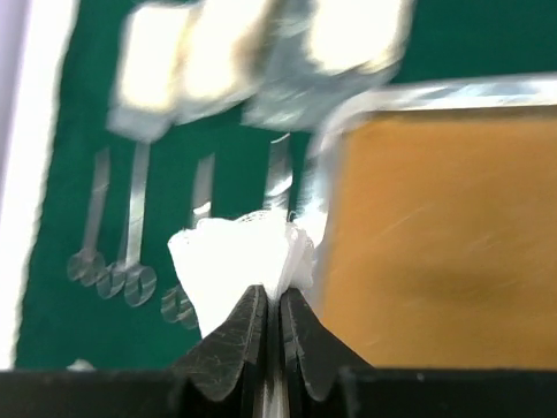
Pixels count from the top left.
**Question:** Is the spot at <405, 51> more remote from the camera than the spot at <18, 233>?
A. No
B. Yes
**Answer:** A. No

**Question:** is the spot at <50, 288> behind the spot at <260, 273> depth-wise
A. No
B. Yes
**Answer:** B. Yes

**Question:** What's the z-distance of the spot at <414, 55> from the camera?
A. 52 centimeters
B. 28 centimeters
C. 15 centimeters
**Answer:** B. 28 centimeters

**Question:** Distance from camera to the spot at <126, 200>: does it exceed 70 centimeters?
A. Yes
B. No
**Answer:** B. No

